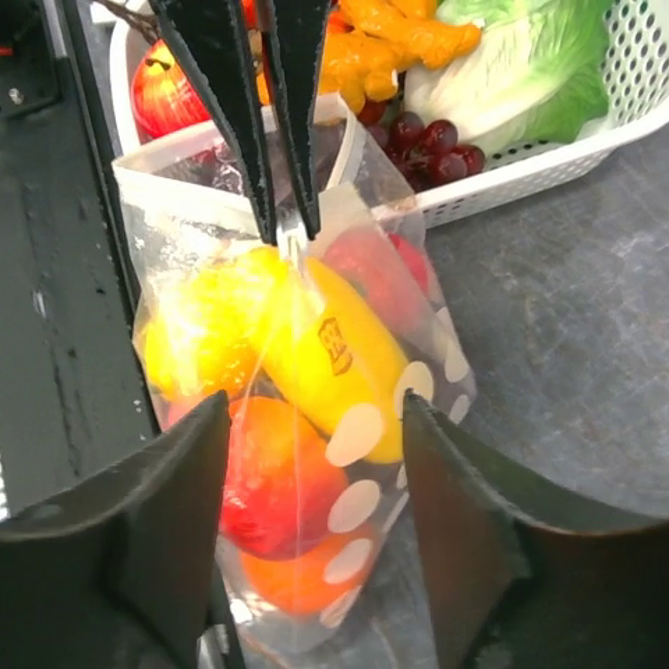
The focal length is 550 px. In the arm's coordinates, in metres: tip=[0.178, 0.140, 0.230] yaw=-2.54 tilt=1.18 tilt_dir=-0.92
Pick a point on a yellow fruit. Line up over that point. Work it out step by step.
Yellow fruit: pixel (332, 358)
Going straight down, the gripper lands at: (335, 443)
Gap right in the image ≈ 0.001 m
Gap up in the image ≈ 0.028 m
Image right, in the arm's axes = (cos(yaw), sin(yaw)) = (cos(-2.54), sin(-2.54)) = (-0.824, -0.566)
Image up, in the arm's axes = (-sin(yaw), cos(yaw)) = (0.566, -0.824)
Move = gap right × image right + gap up × image up = 0.001 × (-0.824, -0.566) + 0.028 × (0.566, -0.824) = (0.015, -0.024) m
Target = tip + move = (0.178, 0.140) + (0.015, -0.024) = (0.193, 0.116) m
Distance to move = √(0.015² + (-0.024)²) = 0.028 m
Lined up to begin with (within 0.02 m)? 0.028 ≥ 0.02, so no
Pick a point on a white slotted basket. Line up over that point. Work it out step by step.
White slotted basket: pixel (657, 56)
Going straight down, the gripper lands at: (335, 443)
Gap right in the image ≈ 0.202 m
Gap up in the image ≈ 0.247 m
Image right, in the arm's axes = (cos(yaw), sin(yaw)) = (cos(-2.54), sin(-2.54)) = (-0.824, -0.566)
Image up, in the arm's axes = (-sin(yaw), cos(yaw)) = (0.566, -0.824)
Move = gap right × image right + gap up × image up = 0.202 × (-0.824, -0.566) + 0.247 × (0.566, -0.824) = (-0.027, -0.318) m
Target = tip + move = (0.178, 0.140) + (-0.027, -0.318) = (0.151, -0.178) m
Distance to move = √((-0.027)² + (-0.318)²) = 0.319 m
Lined up to begin with (within 0.02 m)? 0.319 ≥ 0.02, so no
